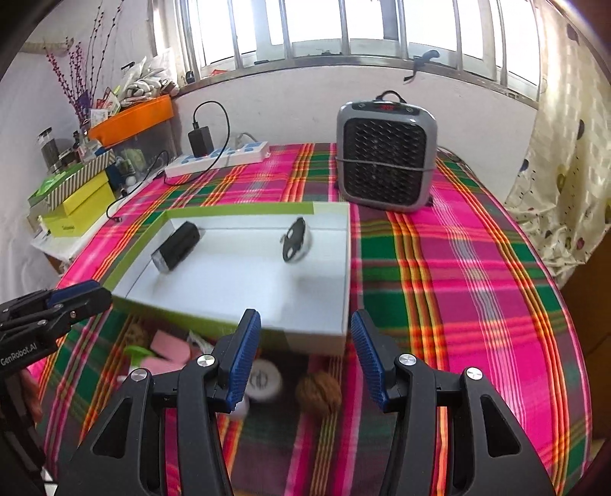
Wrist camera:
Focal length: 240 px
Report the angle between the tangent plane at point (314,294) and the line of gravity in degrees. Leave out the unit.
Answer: 89
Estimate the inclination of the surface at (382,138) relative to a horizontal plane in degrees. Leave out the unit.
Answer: 89
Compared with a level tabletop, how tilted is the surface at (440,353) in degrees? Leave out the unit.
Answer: 0
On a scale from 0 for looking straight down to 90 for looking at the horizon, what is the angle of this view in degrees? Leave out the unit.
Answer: 49
